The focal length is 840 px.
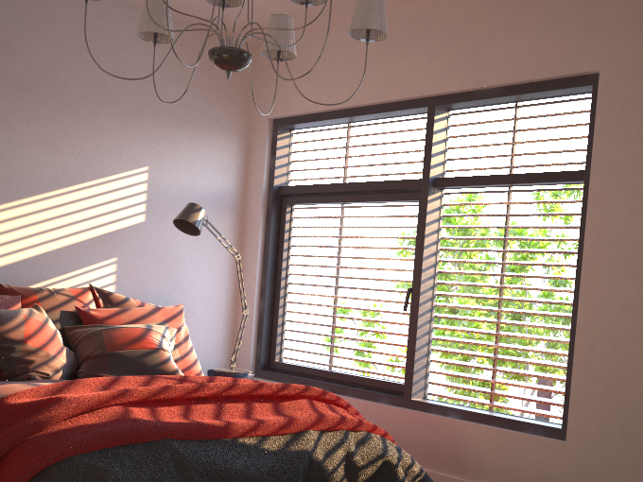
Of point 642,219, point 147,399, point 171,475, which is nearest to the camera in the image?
point 171,475

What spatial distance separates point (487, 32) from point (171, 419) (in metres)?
2.92

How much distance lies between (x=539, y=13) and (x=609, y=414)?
219 cm

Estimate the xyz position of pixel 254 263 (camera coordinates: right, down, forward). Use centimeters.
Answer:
(-50, 17, 630)

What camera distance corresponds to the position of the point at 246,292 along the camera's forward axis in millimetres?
6341

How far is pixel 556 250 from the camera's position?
469 cm

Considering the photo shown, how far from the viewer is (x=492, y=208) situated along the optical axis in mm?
5033

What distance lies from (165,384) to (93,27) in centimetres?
270

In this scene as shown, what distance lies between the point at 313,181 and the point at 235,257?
0.84m

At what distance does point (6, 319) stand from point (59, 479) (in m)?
1.65

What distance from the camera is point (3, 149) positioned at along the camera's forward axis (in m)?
5.13

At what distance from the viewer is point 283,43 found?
376 cm

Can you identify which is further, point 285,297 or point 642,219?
point 285,297

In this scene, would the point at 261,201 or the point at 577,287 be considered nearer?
the point at 577,287

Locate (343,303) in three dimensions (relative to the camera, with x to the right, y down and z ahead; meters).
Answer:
(0.15, 0.44, 5.84)

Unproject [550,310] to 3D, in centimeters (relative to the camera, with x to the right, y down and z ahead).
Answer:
(128, 39, 468)

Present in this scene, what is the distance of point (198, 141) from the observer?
6.13 meters

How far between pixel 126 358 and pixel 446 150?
2.34 meters

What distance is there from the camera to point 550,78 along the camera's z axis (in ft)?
15.4

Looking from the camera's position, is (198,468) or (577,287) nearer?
(198,468)

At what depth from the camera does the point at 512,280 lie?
487cm

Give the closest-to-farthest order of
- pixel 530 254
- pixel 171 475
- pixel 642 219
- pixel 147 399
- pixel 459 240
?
pixel 171 475 → pixel 147 399 → pixel 642 219 → pixel 530 254 → pixel 459 240

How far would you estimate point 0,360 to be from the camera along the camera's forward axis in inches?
168
